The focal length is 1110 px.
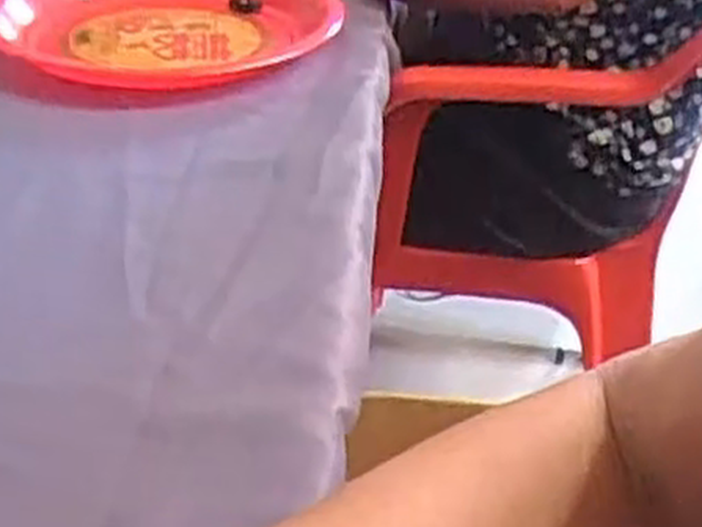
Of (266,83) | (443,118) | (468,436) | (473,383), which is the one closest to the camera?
(468,436)

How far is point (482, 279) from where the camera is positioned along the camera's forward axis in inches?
40.40

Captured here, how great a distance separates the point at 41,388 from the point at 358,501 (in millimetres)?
188

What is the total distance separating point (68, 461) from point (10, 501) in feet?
0.097

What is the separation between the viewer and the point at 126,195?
0.611m

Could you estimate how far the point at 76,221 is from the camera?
22.82 inches

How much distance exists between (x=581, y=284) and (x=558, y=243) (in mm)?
66

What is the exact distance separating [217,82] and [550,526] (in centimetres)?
48.9

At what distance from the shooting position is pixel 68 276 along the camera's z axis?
1.756ft

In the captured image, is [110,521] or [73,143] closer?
[110,521]

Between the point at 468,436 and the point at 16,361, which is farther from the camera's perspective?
the point at 16,361

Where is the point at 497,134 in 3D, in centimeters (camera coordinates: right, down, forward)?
(11.6, -10.2, 90.8)

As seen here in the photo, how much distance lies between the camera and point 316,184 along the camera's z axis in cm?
63.2

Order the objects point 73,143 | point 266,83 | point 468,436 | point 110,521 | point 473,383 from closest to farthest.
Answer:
point 468,436, point 110,521, point 73,143, point 266,83, point 473,383

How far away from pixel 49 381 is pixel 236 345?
8.4 centimetres

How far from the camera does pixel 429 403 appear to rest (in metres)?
0.988

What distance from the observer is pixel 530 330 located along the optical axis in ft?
4.767

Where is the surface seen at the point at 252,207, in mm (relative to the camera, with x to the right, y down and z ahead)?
(-54, -30, 607)

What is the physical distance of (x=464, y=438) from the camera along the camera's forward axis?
1.148ft

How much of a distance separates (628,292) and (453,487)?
0.772 metres

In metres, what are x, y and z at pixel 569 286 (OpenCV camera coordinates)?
(0.200, 0.022, 1.038)
